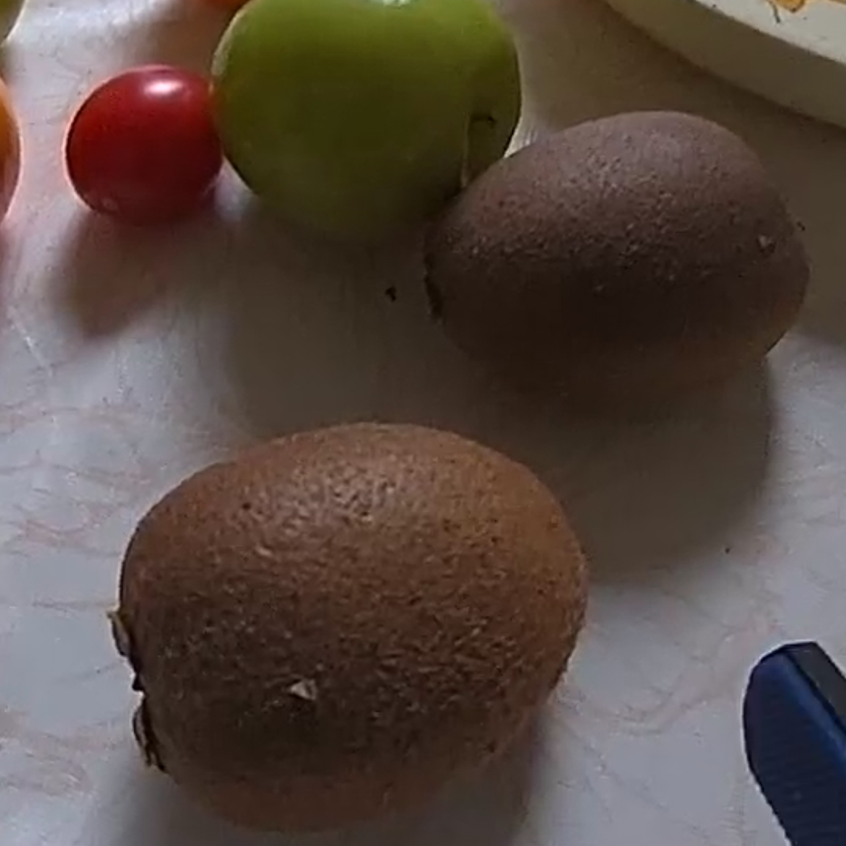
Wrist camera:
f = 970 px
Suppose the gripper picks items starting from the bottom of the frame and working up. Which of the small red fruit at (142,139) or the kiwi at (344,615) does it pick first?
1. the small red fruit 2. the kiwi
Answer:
2
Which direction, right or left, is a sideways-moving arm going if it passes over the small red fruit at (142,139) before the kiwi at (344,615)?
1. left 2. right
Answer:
2
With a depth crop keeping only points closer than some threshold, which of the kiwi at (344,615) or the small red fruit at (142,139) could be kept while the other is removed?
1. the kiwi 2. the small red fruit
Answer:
1
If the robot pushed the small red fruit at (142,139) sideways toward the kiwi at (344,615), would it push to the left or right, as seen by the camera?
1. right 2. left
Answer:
1
